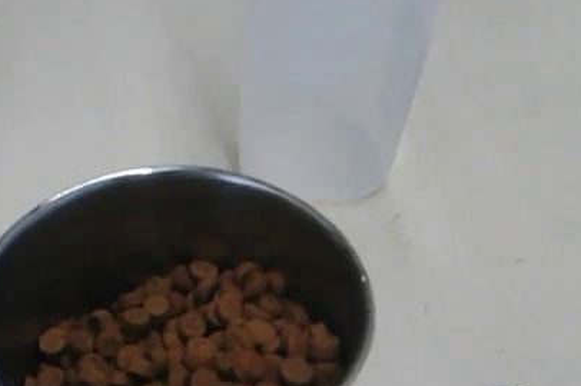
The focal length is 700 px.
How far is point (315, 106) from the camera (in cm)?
25.4
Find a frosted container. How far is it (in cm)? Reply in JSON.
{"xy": [335, 45], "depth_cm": 23.6}
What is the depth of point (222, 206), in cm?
18.3
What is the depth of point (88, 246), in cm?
18.4
